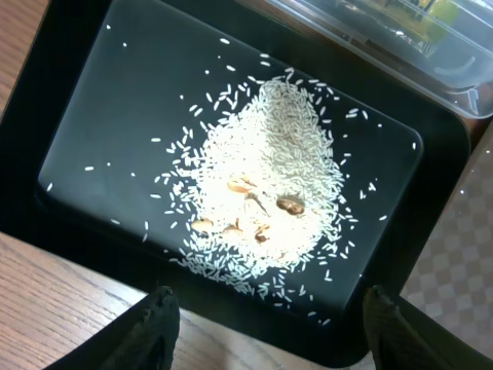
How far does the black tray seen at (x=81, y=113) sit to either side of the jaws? 13.2 cm left.
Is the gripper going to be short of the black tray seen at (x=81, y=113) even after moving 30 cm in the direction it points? No.
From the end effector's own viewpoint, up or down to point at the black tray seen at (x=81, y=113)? Up.
